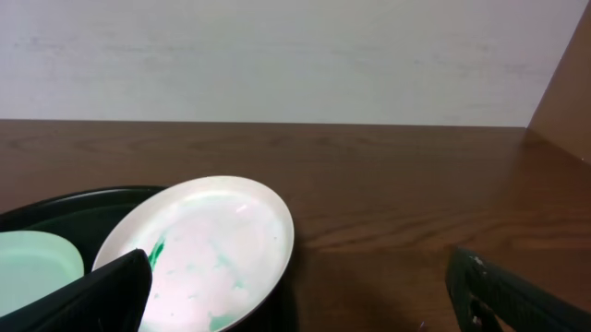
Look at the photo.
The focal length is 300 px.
Q: How far are the pincers' tips from the white plate near x=212, y=227?
A: Roughly 23.0cm.
